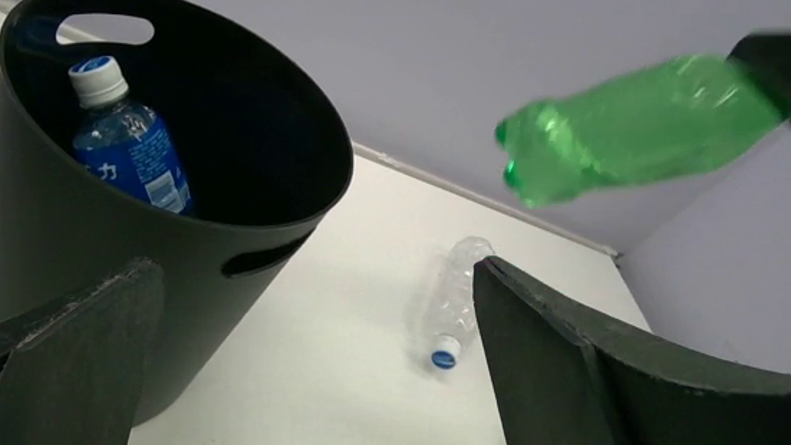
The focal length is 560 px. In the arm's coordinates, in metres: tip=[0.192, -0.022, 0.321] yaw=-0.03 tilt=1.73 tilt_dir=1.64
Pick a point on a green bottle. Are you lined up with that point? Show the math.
Green bottle: at (678, 118)
Going straight down, the gripper lands: below the image
Gap right in the image ≈ 0.157 m
Gap up in the image ≈ 0.122 m
Image right, in the arm's axes = (cos(yaw), sin(yaw)) = (cos(-0.03), sin(-0.03)) = (1.000, -0.030)
Image up, in the arm's axes = (-sin(yaw), cos(yaw)) = (0.030, 1.000)
Move = gap right × image right + gap up × image up = 0.157 × (1.000, -0.030) + 0.122 × (0.030, 1.000) = (0.161, 0.117) m
Target = tip + move = (0.192, -0.022) + (0.161, 0.117) = (0.353, 0.095) m
Length of the move = √(0.161² + 0.117²) = 0.199 m
Lined up (within 0.02 m)? 0.199 ≥ 0.02, so no
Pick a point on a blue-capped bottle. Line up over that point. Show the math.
Blue-capped bottle: at (124, 144)
Going straight down, the gripper lands: below the image
Gap right in the image ≈ -0.072 m
Gap up in the image ≈ 0.198 m
Image right, in the arm's axes = (cos(yaw), sin(yaw)) = (cos(-0.03), sin(-0.03)) = (1.000, -0.030)
Image up, in the arm's axes = (-sin(yaw), cos(yaw)) = (0.030, 1.000)
Move = gap right × image right + gap up × image up = -0.072 × (1.000, -0.030) + 0.198 × (0.030, 1.000) = (-0.066, 0.200) m
Target = tip + move = (0.192, -0.022) + (-0.066, 0.200) = (0.126, 0.178) m
Length of the move = √((-0.066)² + 0.200²) = 0.211 m
Lined up to begin with (within 0.02 m)? 0.211 ≥ 0.02, so no
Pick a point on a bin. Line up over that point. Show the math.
Bin: at (260, 139)
Going straight down, the gripper lands: below the image
Gap right in the image ≈ 0.010 m
Gap up in the image ≈ 0.236 m
Image right, in the arm's axes = (cos(yaw), sin(yaw)) = (cos(-0.03), sin(-0.03)) = (1.000, -0.030)
Image up, in the arm's axes = (-sin(yaw), cos(yaw)) = (0.030, 1.000)
Move = gap right × image right + gap up × image up = 0.010 × (1.000, -0.030) + 0.236 × (0.030, 1.000) = (0.017, 0.236) m
Target = tip + move = (0.192, -0.022) + (0.017, 0.236) = (0.209, 0.214) m
Length of the move = √(0.017² + 0.236²) = 0.237 m
Lined up to begin with (within 0.02 m)? 0.237 ≥ 0.02, so no
